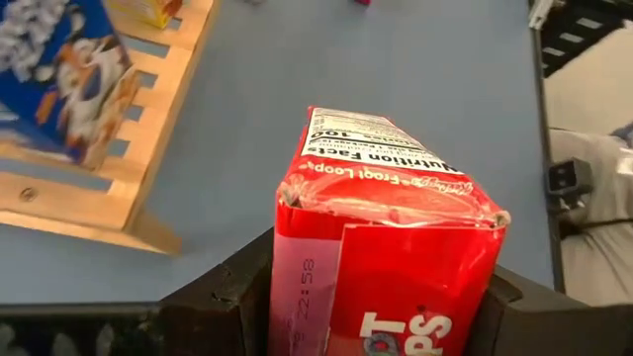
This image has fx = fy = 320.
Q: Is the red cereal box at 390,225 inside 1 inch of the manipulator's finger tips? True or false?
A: False
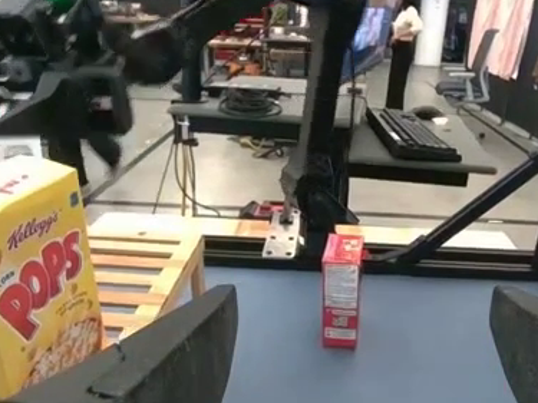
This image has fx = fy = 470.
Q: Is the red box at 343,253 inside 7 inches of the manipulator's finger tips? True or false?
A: False
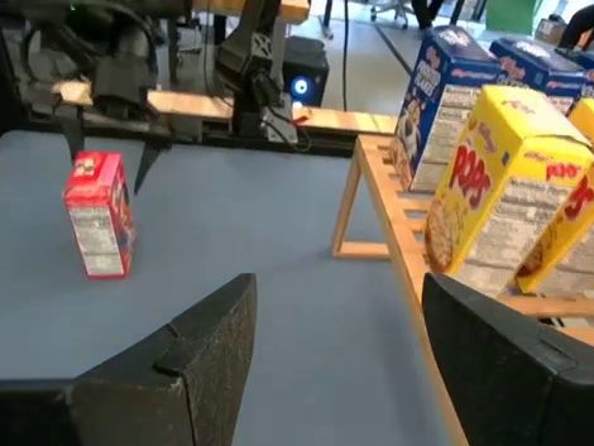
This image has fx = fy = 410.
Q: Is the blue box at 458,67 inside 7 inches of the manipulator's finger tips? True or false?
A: False
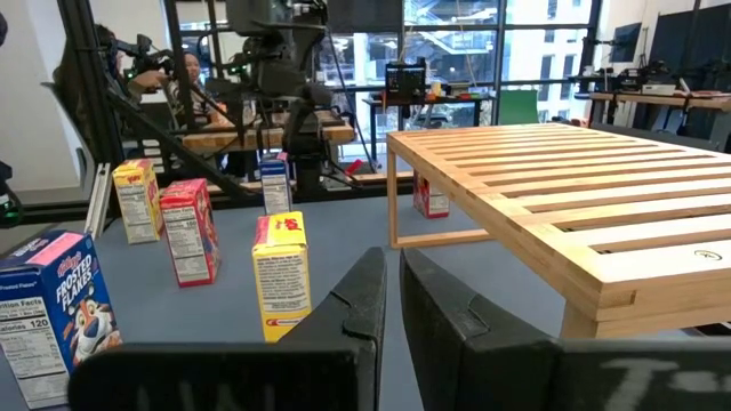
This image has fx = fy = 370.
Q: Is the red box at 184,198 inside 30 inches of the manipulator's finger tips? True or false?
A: True
